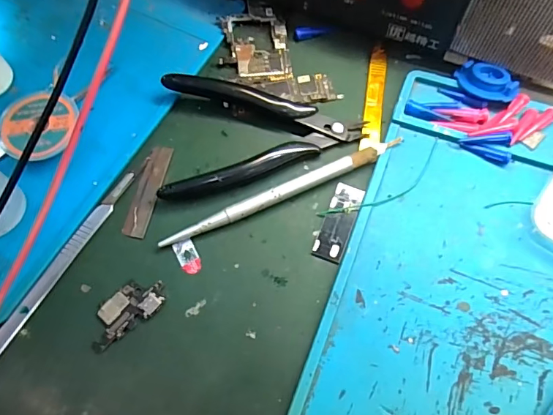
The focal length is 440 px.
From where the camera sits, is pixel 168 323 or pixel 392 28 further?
pixel 392 28

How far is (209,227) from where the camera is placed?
235 mm

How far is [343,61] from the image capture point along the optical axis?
28.5cm

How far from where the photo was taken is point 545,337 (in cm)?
20.9

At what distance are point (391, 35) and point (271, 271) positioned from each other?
6.40 inches

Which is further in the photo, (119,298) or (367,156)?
(367,156)

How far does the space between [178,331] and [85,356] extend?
0.046 m

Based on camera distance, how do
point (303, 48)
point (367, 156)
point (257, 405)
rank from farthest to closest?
point (303, 48), point (367, 156), point (257, 405)

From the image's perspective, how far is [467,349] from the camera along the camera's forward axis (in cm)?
20.8

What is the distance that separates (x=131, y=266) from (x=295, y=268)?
0.086 metres

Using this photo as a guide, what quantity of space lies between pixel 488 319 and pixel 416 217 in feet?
0.203

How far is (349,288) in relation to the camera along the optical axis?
8.75 inches

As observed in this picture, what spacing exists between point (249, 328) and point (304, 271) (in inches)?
1.59

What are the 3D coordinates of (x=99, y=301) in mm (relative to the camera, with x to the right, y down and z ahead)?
(-90, 48, 225)

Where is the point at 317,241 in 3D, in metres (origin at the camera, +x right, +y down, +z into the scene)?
(0.022, 0.018, 0.234)

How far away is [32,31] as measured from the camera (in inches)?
11.79

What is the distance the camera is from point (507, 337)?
210 mm

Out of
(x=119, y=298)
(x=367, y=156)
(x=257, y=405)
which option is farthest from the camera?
(x=367, y=156)

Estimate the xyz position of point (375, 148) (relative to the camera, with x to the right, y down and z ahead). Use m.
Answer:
(0.056, -0.033, 0.250)

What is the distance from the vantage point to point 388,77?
0.908ft

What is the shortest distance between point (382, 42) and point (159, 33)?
0.144 meters

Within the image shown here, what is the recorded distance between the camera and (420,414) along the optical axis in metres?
0.197

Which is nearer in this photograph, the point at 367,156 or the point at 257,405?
the point at 257,405
